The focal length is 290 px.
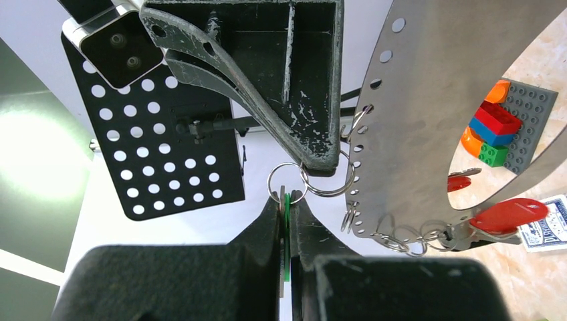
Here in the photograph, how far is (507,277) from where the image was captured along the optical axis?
1.596 ft

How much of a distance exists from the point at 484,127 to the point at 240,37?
442 mm

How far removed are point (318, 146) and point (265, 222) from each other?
40 millimetres

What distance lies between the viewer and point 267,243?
82 millimetres

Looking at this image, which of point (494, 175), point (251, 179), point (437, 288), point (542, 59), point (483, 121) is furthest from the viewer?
point (251, 179)

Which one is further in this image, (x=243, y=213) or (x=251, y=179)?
(x=251, y=179)

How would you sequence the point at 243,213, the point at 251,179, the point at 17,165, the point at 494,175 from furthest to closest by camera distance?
the point at 17,165
the point at 251,179
the point at 243,213
the point at 494,175

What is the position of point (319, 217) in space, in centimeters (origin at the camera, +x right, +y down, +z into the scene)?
(9.0, 16.6, 83.9)

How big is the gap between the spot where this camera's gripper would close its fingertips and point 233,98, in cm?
6.3

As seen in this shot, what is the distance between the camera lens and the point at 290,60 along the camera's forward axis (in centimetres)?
13.1

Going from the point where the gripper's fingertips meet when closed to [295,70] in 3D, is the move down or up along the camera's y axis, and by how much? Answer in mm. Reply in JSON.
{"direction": "up", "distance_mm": 61}

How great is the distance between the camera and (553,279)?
1.334ft

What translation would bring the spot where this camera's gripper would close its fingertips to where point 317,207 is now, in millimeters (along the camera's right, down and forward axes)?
(86, 120, 707)

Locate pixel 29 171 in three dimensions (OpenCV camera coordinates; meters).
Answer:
(-1.347, 0.057, 1.488)

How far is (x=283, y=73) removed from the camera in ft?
0.438

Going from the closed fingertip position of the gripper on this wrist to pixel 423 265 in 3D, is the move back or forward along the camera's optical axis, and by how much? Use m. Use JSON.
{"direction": "back", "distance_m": 0.116}

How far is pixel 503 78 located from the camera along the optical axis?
1.456 feet

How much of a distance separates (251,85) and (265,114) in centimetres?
1.5

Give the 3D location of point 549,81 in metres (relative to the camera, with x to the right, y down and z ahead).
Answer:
(0.349, -0.106, 0.382)

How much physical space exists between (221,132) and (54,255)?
65.22 inches

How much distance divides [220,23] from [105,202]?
903 millimetres

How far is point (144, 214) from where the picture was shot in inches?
25.14

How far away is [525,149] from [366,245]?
47.0 cm

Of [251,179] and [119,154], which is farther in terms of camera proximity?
[251,179]

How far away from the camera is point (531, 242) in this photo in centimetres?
41.1

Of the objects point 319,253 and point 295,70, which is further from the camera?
point 295,70

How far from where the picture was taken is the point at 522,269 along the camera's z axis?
455 mm
